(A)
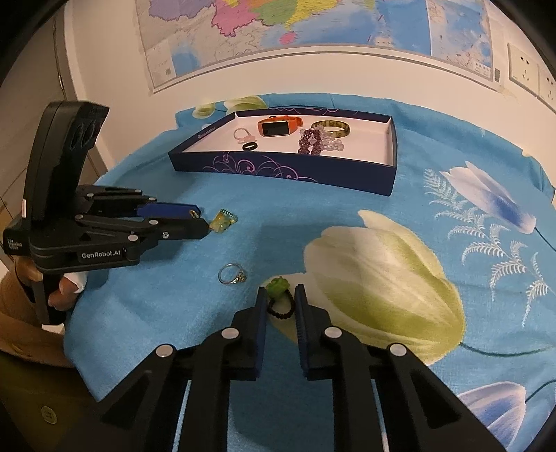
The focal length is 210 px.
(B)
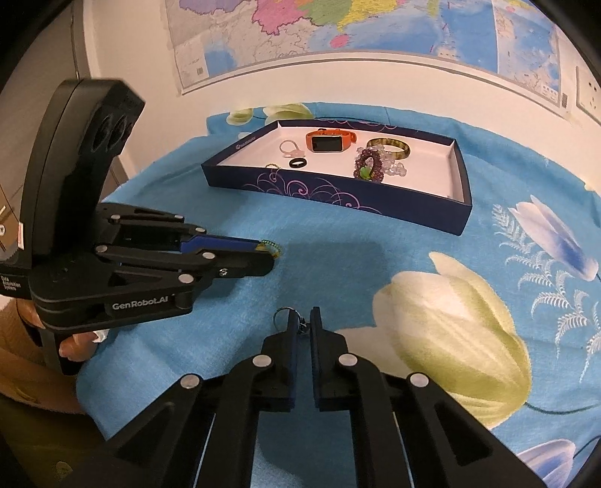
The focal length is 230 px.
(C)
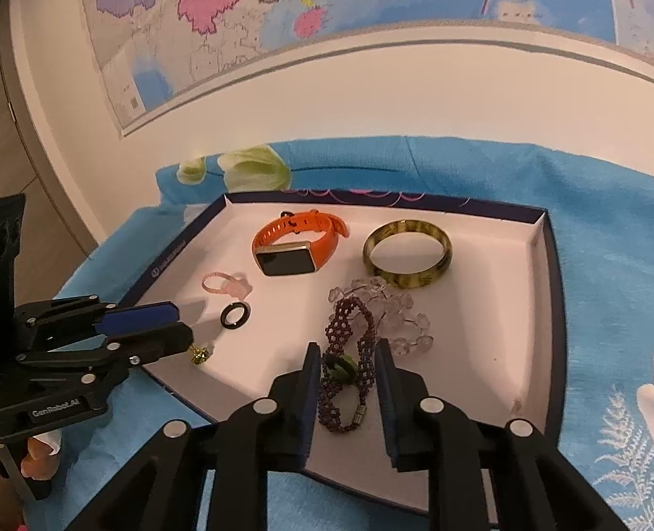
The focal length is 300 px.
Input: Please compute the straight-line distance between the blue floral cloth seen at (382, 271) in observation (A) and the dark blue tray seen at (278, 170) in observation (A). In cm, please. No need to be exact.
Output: about 15 cm
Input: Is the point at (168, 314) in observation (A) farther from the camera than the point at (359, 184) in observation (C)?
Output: no
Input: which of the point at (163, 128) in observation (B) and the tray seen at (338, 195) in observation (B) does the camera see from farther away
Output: the point at (163, 128) in observation (B)
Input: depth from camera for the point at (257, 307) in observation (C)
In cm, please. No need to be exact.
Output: about 20 cm
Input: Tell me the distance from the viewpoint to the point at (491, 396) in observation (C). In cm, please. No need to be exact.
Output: about 12 cm
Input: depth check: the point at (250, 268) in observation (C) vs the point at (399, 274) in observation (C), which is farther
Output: the point at (250, 268) in observation (C)
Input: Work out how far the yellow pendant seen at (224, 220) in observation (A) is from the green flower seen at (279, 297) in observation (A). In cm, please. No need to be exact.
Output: about 8 cm
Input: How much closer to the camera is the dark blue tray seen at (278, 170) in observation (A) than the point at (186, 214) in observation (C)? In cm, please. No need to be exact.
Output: 15 cm
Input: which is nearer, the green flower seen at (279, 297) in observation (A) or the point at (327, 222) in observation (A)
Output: the green flower seen at (279, 297) in observation (A)
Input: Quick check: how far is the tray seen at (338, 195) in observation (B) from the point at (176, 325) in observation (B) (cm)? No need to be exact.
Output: about 17 cm
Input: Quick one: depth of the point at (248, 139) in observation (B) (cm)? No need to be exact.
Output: about 32 cm
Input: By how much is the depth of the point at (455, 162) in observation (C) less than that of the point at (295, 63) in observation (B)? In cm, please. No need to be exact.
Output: 10 cm
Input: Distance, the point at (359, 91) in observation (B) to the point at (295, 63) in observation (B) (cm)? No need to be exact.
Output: about 14 cm
